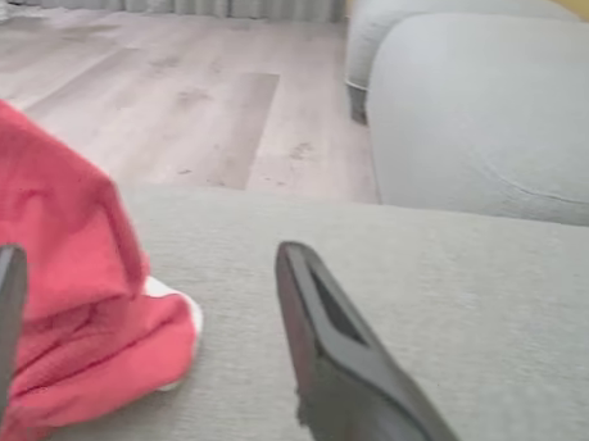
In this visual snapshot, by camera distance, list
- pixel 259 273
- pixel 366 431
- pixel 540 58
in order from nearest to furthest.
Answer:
pixel 366 431, pixel 259 273, pixel 540 58

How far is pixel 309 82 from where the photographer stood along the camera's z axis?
2336 mm

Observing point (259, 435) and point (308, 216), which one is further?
point (308, 216)

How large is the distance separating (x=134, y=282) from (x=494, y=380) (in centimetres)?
16.4

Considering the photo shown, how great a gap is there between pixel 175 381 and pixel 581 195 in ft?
1.665

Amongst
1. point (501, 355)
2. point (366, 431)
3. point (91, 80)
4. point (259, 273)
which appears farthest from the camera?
point (91, 80)

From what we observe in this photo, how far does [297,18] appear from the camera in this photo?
365.7 cm

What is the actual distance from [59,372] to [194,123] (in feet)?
5.357

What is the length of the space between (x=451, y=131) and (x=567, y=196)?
0.714 ft

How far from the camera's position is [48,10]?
135.44 inches

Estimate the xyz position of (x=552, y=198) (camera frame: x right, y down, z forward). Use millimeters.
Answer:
(234, -21, 649)

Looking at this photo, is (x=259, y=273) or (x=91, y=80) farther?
(x=91, y=80)

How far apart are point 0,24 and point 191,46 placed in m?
1.090

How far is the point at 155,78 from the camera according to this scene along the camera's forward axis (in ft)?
7.243

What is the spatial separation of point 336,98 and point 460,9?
49.7 centimetres

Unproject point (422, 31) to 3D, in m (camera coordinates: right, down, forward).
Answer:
(0.259, -0.398, 1.399)

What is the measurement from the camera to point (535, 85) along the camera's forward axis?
3.026 feet

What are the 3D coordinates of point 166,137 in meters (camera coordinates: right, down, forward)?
(-0.344, -0.225, 1.661)

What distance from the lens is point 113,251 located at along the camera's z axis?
236 mm

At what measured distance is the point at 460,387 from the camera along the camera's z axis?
29.2 centimetres

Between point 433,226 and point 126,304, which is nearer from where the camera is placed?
point 126,304

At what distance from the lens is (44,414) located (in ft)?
0.690

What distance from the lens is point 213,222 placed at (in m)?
0.431
